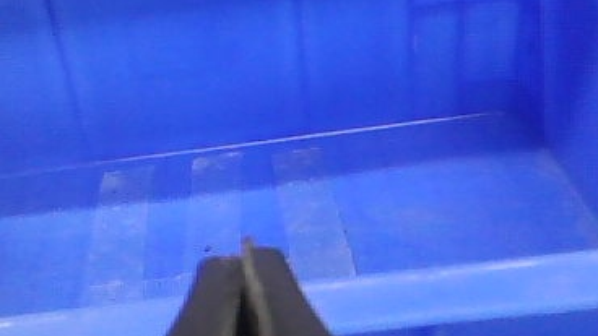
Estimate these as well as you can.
Input: lateral offset of the box at pixel (202, 327) from the end effector's fingertips. Tell me briefly.
Output: About 0.5 cm left, I think.
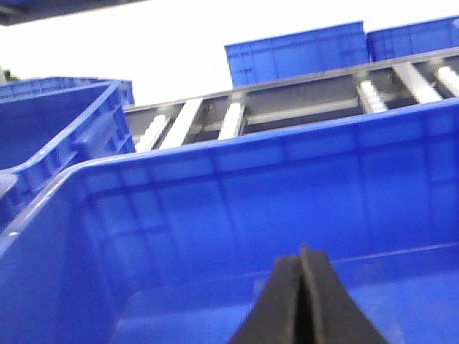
Input: lateral offset of the box at pixel (276, 188) from the end effector's fingertips. Tell me briefly.
Output: About 1.7 cm left, I think.
